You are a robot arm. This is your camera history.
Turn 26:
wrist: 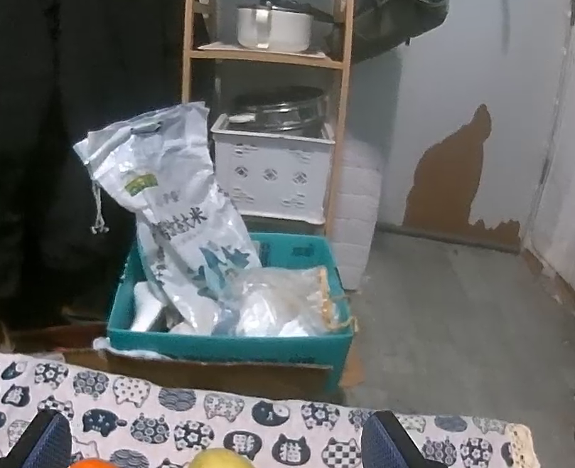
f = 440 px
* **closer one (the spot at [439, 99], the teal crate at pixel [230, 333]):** teal crate at pixel [230, 333]
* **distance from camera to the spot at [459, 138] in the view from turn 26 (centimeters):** 157.1
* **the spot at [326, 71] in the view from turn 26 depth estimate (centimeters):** 101.2
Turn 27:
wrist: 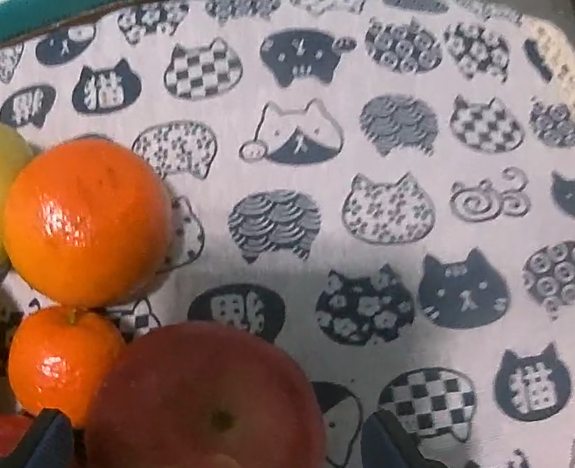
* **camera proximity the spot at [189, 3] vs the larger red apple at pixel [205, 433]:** larger red apple at pixel [205, 433]
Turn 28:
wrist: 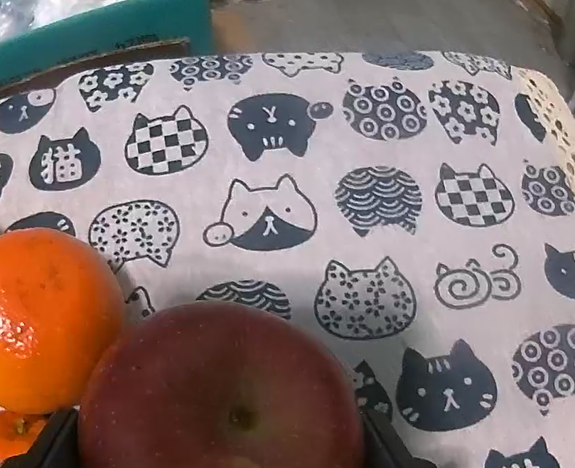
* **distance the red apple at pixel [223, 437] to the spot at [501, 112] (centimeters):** 21.1
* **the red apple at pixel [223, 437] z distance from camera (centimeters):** 8.3
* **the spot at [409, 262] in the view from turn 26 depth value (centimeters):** 155.7
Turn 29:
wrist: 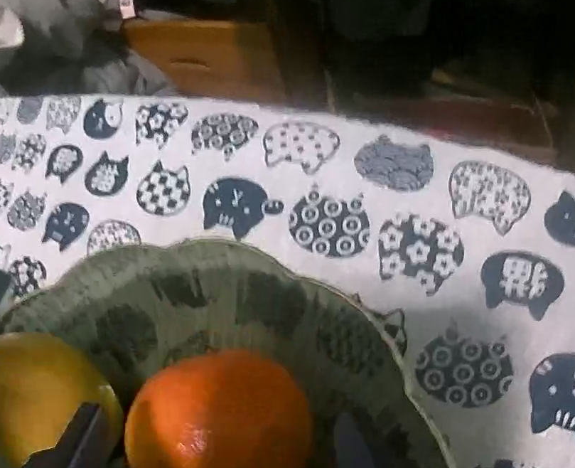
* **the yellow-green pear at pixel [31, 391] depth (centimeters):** 14.4
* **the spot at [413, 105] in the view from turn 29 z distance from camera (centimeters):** 62.6
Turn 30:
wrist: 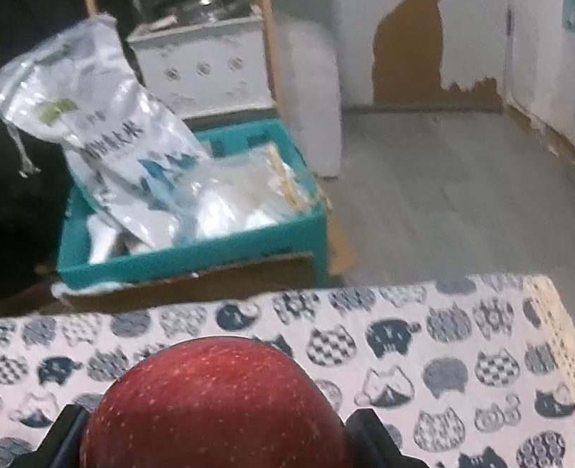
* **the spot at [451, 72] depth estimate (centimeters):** 155.2
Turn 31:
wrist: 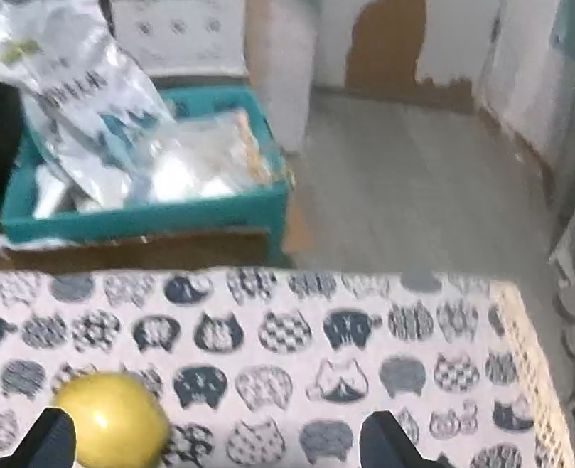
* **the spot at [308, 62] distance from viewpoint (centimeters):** 104.7
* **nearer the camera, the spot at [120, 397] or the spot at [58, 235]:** spot at [120, 397]
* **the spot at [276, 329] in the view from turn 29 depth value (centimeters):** 20.0
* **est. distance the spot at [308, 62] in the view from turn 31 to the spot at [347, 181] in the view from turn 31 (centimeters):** 33.2
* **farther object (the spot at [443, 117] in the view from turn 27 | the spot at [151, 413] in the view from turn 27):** spot at [443, 117] in the view from turn 27
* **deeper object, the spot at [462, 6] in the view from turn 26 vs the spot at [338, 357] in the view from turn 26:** spot at [462, 6] in the view from turn 26
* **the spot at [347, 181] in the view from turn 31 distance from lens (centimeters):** 118.5
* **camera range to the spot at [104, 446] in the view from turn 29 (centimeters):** 9.4
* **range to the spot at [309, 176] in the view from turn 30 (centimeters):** 58.9
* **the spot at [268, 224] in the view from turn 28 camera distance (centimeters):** 19.2
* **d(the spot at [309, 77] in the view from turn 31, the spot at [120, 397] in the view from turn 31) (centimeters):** 98.9
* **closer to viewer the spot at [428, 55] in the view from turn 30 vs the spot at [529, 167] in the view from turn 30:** spot at [529, 167] in the view from turn 30
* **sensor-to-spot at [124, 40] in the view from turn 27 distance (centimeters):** 21.7
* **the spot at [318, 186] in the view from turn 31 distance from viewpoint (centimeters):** 114.4
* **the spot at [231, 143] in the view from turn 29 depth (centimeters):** 24.8
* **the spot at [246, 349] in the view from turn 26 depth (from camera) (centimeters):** 57.7
